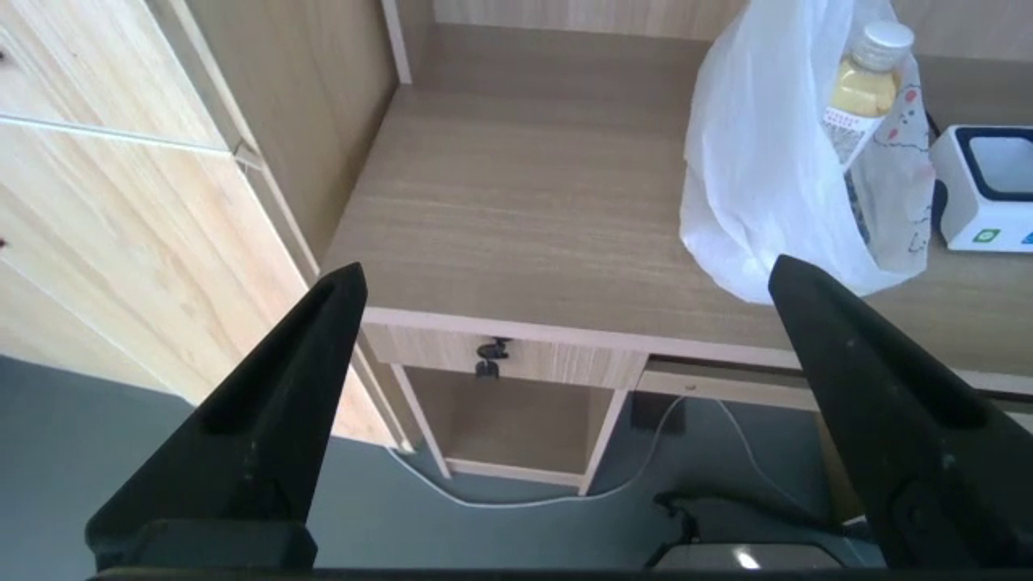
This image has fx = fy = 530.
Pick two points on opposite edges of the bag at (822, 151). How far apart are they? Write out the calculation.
Actual size ≈ 22.3 cm
Opposite edges: (685, 151), (927, 151)
Size in the image = 927 − 685 = 242 px
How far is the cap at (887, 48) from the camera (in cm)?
40.0
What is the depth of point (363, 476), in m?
1.080
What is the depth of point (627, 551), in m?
0.995
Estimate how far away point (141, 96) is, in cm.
37.8
